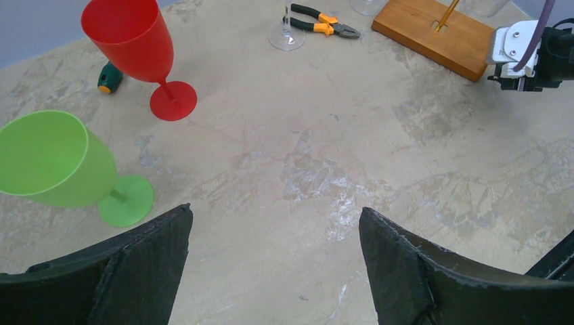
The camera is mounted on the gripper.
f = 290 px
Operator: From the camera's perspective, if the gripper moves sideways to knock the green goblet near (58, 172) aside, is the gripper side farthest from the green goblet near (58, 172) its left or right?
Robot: right
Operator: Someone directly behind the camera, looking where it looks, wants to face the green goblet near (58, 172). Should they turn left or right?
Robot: left
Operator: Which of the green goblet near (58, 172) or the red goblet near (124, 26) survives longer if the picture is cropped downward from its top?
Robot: the green goblet
